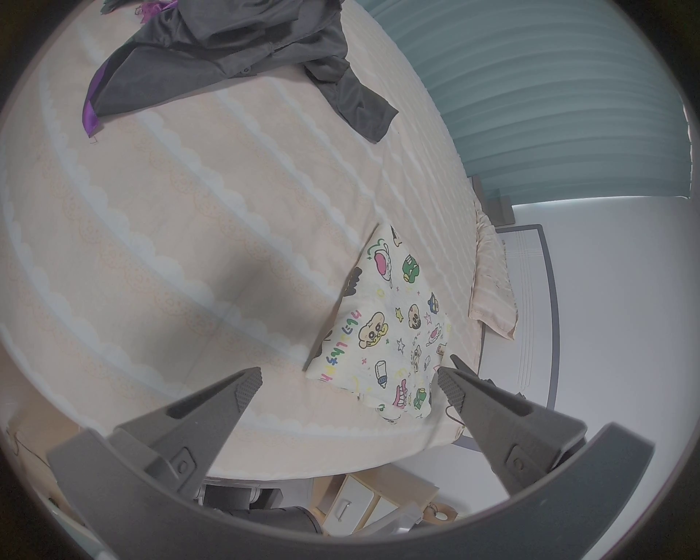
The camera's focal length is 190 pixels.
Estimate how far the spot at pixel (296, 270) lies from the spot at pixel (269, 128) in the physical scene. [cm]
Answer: 16.1 centimetres.
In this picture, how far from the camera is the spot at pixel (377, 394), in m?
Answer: 0.213 metres.
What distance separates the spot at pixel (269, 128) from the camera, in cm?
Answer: 16.2 centimetres.
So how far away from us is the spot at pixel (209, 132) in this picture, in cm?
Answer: 12.0 centimetres.
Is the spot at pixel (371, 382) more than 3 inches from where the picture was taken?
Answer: Yes.
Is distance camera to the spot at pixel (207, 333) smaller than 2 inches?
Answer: No.
